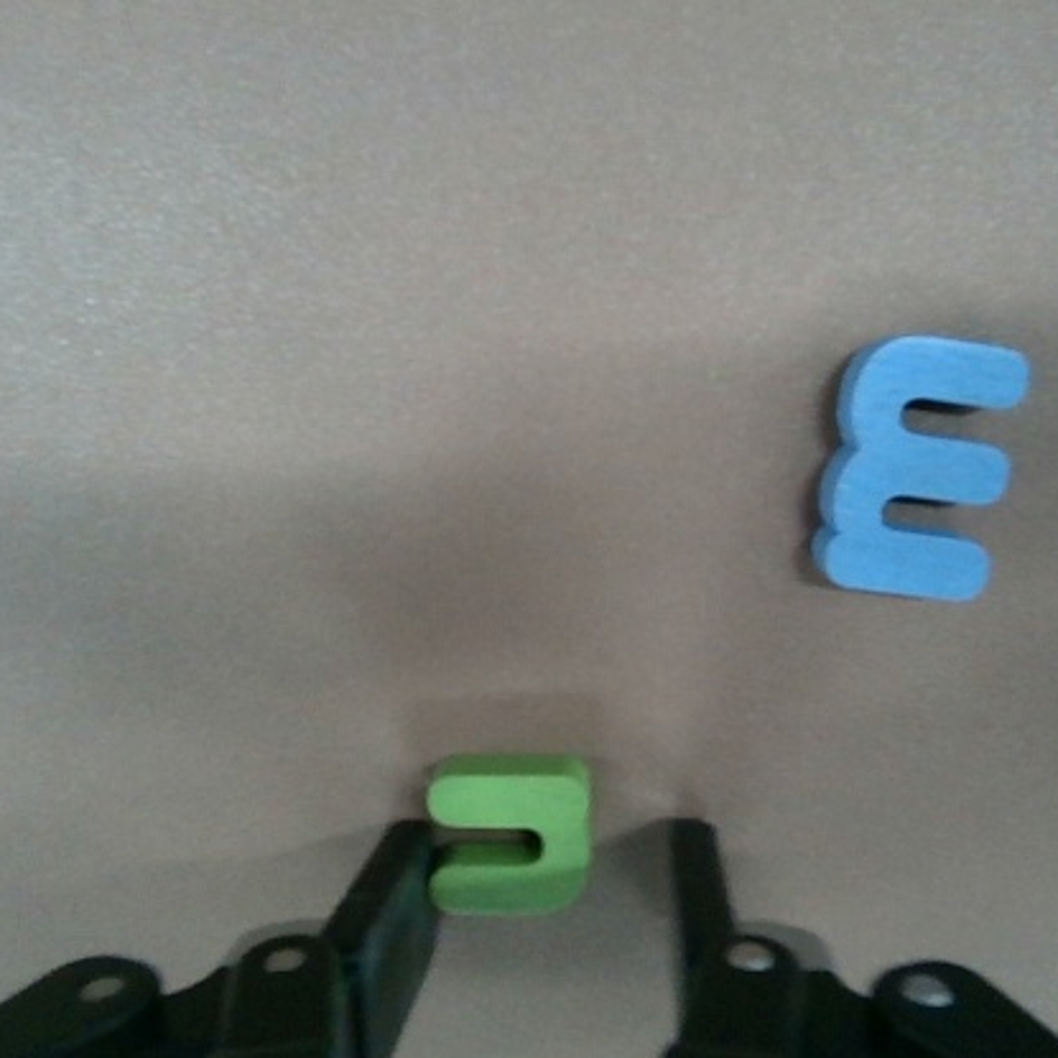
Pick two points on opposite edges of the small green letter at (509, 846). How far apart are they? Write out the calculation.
True size ~ 2.3 cm
Edge pixels: (509, 755), (509, 913)
Apparent size = 913 - 755 = 158 px
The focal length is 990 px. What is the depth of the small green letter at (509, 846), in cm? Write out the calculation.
Depth = focal length * true size / apparent size = 990 * 2.3 / 158 = 14.4 cm
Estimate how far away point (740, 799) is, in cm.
15.4
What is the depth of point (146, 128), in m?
0.133
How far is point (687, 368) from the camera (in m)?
0.141
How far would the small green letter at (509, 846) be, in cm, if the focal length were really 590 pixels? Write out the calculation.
Depth = focal length * true size / apparent size = 590 * 2.3 / 158 = 8.6 cm
